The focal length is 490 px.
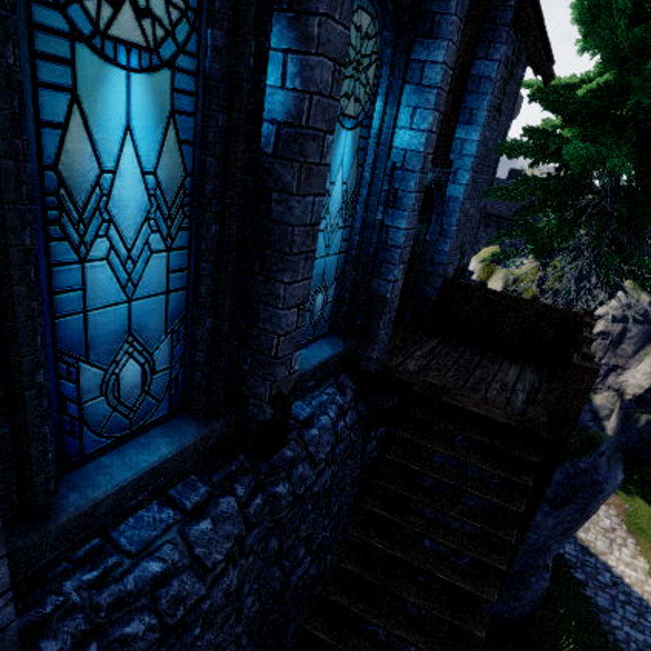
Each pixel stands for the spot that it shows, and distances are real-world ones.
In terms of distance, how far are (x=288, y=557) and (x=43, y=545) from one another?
3231mm

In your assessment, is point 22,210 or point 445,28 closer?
point 22,210

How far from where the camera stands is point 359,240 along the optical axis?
6.62 m

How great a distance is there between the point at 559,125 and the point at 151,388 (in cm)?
1669

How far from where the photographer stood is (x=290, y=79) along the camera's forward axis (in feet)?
13.0

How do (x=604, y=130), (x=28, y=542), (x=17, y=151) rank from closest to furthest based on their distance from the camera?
(x=17, y=151) < (x=28, y=542) < (x=604, y=130)

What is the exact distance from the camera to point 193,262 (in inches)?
155

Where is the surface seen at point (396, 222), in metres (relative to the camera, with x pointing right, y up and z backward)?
(0.97, 1.36, -6.90)

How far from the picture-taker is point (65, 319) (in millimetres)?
3044

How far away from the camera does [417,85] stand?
21.1ft

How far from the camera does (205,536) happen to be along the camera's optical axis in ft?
13.7

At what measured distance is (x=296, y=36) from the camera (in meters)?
3.87

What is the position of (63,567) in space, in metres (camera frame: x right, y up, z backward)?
(-1.88, -1.75, -3.39)

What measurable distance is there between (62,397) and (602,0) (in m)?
11.4

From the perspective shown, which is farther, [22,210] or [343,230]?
[343,230]

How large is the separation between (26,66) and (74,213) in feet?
2.33

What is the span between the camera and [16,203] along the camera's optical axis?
2.44m

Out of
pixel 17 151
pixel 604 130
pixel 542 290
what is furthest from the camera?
pixel 542 290

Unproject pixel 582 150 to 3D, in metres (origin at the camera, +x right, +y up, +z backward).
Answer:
(4.72, 3.14, -9.36)

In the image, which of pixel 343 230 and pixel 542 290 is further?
pixel 542 290

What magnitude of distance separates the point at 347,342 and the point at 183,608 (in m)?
4.02

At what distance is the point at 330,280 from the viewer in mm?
6358

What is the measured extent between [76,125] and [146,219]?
28.3 inches
